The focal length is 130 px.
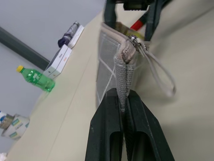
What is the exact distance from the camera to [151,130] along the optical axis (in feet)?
0.198

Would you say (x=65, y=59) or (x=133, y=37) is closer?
(x=133, y=37)

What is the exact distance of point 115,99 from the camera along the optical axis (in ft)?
0.240

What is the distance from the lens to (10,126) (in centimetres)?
48.0

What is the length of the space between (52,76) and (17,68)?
0.506 feet

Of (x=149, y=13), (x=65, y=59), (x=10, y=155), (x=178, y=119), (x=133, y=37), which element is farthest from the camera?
(x=65, y=59)

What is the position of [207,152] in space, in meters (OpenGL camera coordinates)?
(0.078, -0.055, -0.101)

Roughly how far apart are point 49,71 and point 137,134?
61.6cm

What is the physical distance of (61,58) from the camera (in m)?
0.628

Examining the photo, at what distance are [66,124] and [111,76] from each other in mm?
232

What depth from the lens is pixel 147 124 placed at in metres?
0.062

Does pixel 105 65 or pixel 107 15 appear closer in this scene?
pixel 105 65

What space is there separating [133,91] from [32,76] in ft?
1.738

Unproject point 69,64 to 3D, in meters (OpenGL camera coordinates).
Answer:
(-0.163, 0.074, -0.579)

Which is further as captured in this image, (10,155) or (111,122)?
(10,155)

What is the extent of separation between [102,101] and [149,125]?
0.027 meters

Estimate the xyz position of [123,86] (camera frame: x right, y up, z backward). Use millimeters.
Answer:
(9, -3, -73)

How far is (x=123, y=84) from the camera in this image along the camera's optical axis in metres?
0.072

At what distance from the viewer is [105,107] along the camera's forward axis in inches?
2.70

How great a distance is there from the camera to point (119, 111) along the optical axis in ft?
0.219

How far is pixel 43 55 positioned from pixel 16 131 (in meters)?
0.611

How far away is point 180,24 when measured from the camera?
20.6 centimetres

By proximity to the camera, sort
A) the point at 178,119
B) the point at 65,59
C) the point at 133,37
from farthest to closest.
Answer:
the point at 65,59
the point at 178,119
the point at 133,37
